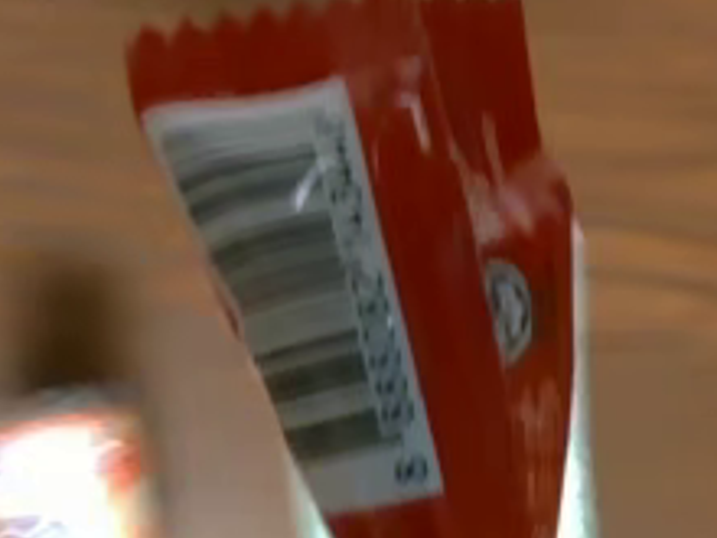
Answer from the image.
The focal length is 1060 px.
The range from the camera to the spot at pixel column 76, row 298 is 28.1 cm.
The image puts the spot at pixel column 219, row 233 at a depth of 8.0 cm.
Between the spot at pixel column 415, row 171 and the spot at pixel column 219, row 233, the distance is 1.5 cm.
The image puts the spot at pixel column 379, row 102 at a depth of 7.9 cm.
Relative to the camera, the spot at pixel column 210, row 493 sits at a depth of 28.9 cm.
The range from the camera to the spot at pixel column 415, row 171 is 7.9 cm.
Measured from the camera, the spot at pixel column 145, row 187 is 28.5 cm away.
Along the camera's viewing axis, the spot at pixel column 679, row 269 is 31.7 cm out.
